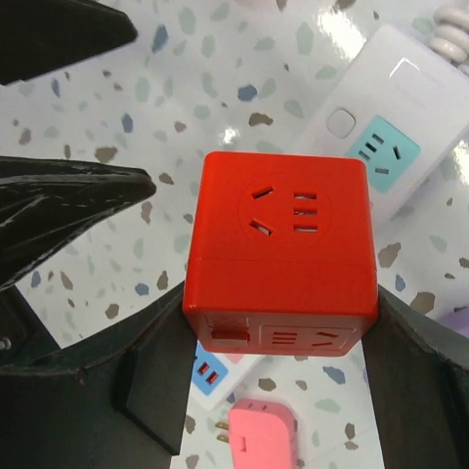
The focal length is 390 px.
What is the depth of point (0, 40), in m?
0.173
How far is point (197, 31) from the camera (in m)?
0.290
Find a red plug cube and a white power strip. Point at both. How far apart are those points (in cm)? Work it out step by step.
Red plug cube: pixel (281, 278), depth ≈ 11.5 cm
White power strip: pixel (401, 106), depth ≈ 22.0 cm
Gap across the image ≈ 11.1 cm
Depth gap = 22.0 - 11.5 = 10.5 cm
Straight-line distance = sqrt(gap across the image^2 + depth gap^2) = sqrt(11.1^2 + 10.5^2) = 15.3 cm
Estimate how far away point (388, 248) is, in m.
0.269
